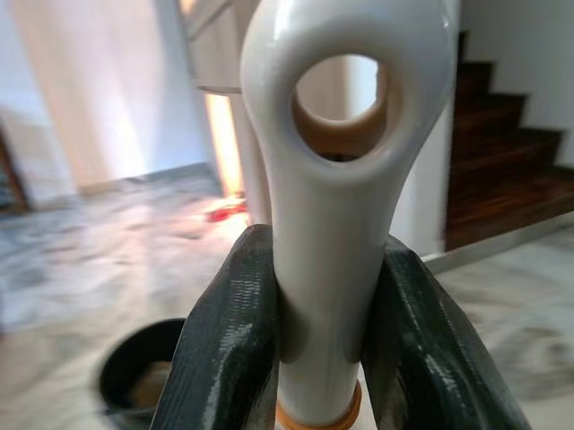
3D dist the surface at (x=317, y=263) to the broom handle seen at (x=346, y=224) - 0.009m
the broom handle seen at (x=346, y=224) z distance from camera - 0.058m
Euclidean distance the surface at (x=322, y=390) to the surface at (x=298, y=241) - 0.043m
